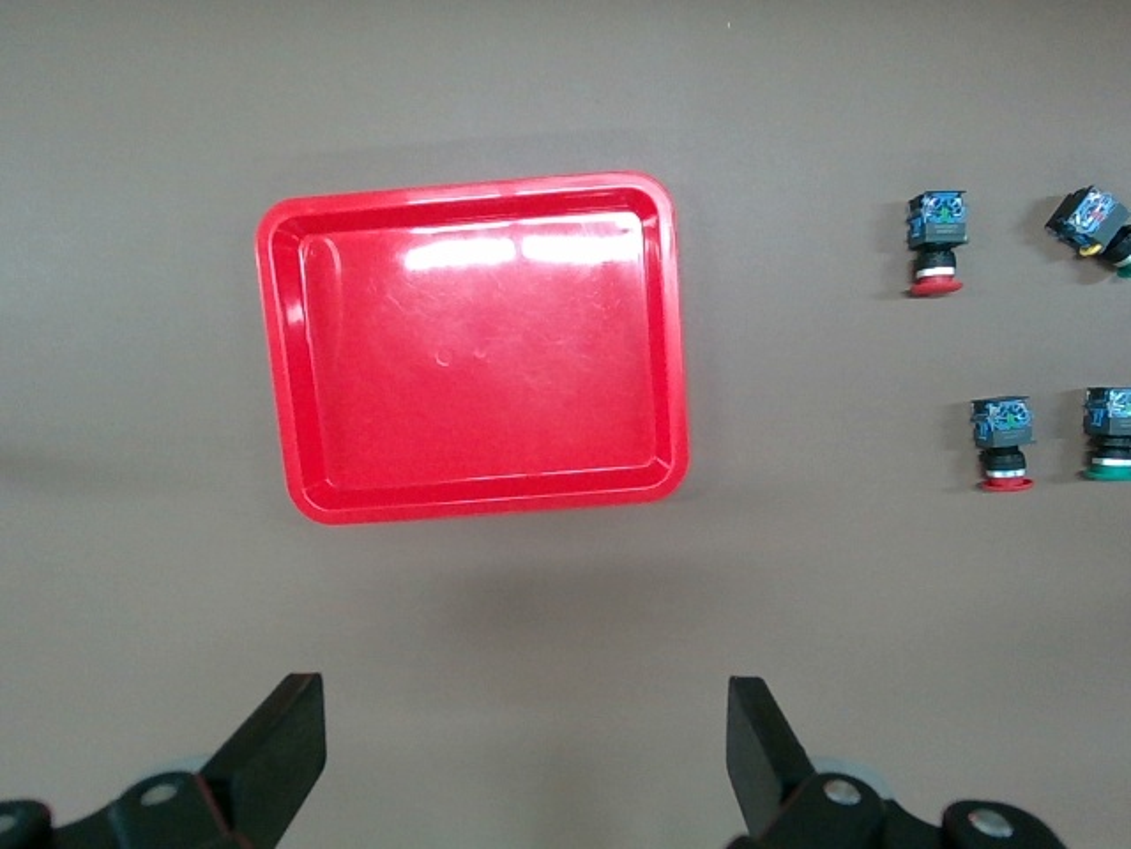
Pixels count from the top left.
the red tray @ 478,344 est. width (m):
0.331
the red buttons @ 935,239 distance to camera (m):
0.541
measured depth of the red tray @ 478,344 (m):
0.575
